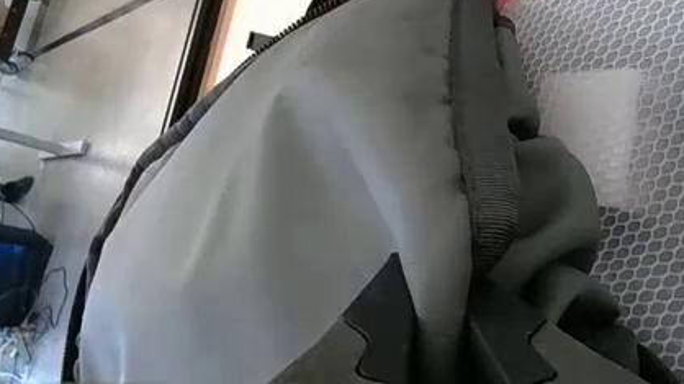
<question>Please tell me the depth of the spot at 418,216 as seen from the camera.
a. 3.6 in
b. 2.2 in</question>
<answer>a.</answer>
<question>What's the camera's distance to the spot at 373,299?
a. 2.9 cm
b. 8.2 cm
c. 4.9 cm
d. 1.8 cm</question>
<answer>b.</answer>
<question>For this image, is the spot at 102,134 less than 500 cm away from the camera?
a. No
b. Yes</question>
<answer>b.</answer>
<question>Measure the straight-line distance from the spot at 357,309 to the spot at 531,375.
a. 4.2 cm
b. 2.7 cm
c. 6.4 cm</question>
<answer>b.</answer>
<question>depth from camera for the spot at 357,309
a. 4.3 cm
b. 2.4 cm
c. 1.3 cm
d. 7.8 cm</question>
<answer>d.</answer>
